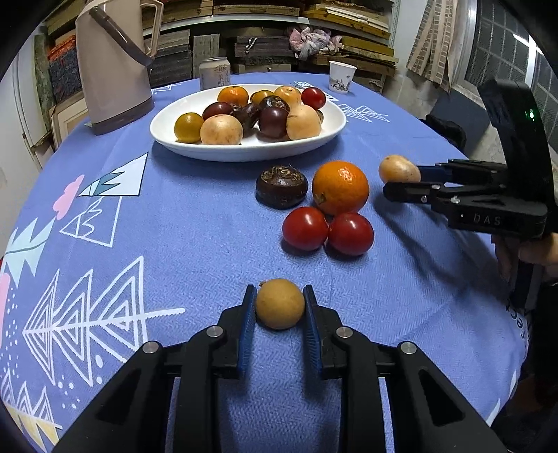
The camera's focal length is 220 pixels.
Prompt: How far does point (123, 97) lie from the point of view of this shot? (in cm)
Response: About 26.1 centimetres.

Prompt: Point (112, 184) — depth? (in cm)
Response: About 18.7 centimetres.

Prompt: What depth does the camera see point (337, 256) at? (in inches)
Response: About 5.9 inches.

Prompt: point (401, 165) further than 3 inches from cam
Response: Yes.

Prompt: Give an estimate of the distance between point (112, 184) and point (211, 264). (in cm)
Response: About 17.4 centimetres.

